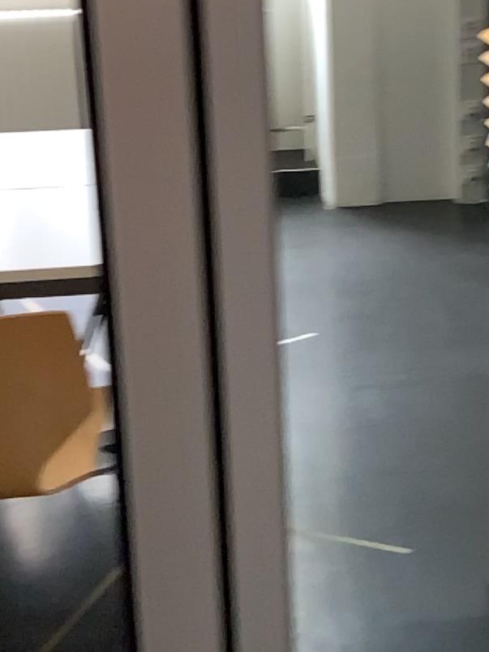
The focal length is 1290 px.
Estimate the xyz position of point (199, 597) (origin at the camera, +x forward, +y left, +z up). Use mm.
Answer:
(825, 26, -164)

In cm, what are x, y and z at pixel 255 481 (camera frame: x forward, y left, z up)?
(80, -1, -9)

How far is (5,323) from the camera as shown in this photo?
2.32 meters

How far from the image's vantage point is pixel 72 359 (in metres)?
2.51

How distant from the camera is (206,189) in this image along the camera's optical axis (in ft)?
2.39

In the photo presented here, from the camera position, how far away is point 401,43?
7.65 ft

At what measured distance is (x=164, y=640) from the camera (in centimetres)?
83

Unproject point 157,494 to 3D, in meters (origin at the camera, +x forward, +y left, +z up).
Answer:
(0.79, 0.05, -0.10)

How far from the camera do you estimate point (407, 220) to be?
7.98ft

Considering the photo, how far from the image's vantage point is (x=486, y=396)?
266 centimetres

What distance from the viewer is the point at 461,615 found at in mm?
2713

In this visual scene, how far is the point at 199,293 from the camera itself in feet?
2.46
